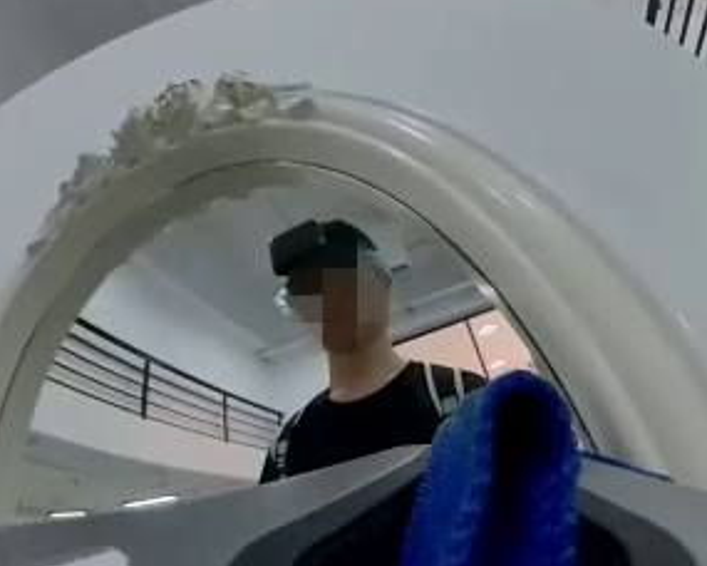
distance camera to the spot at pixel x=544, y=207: 148 millimetres.
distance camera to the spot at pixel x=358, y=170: 233 millimetres.
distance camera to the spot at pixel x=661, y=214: 161 millimetres.
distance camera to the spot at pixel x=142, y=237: 358 millimetres.
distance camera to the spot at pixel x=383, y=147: 209 millimetres.
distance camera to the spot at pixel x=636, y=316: 112 millimetres.
